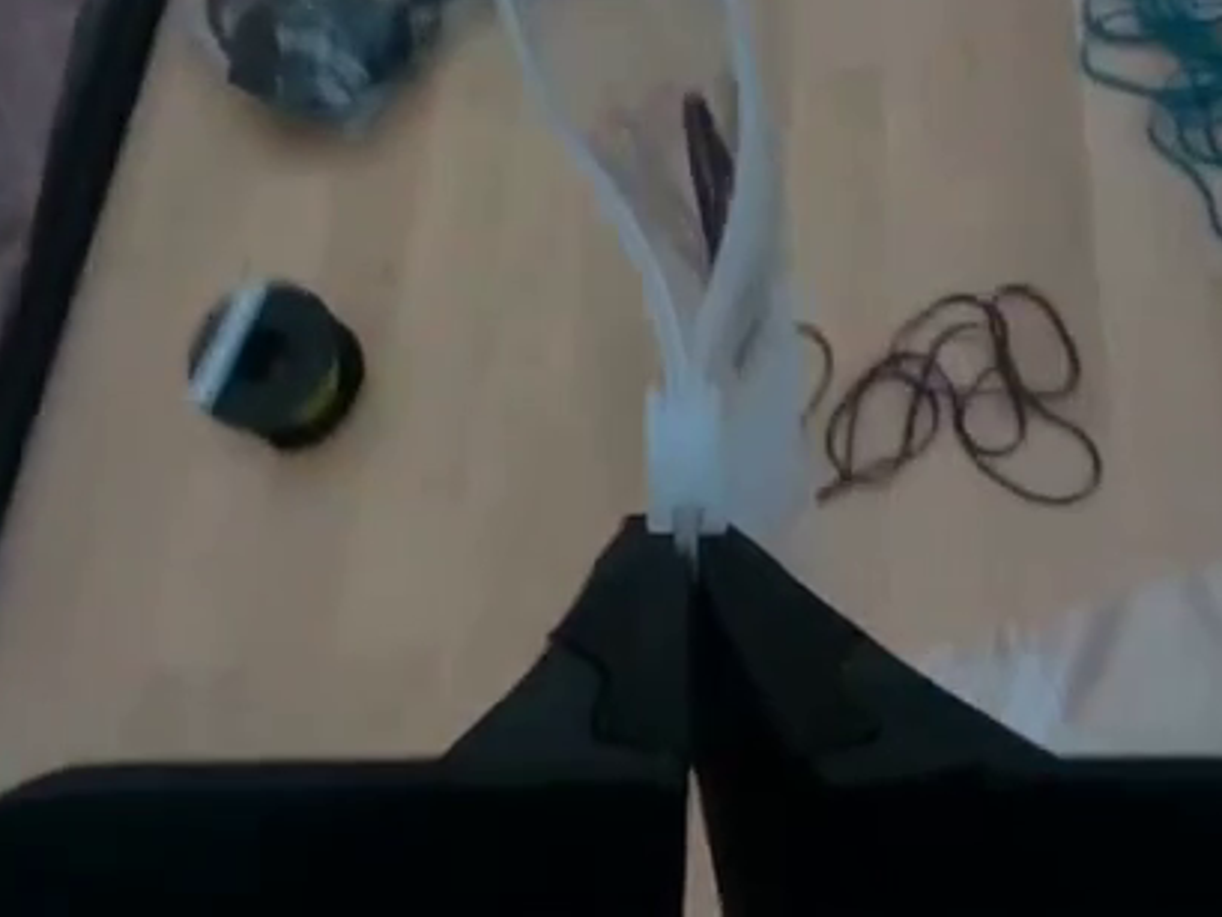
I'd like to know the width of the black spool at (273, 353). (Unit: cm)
7.2 centimeters
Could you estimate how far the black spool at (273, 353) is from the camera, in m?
I'd estimate 0.410 meters.
